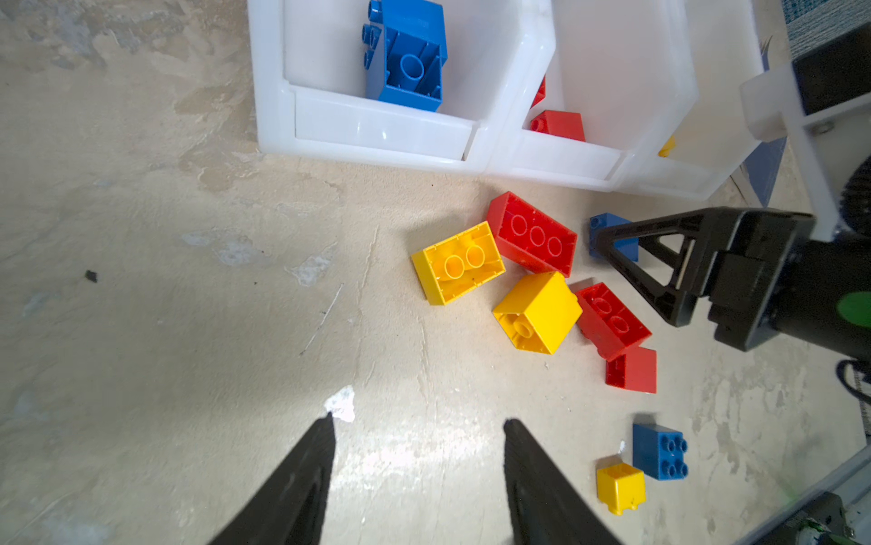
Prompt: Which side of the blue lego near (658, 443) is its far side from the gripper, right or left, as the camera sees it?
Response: right

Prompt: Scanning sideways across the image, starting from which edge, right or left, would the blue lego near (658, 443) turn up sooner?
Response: right

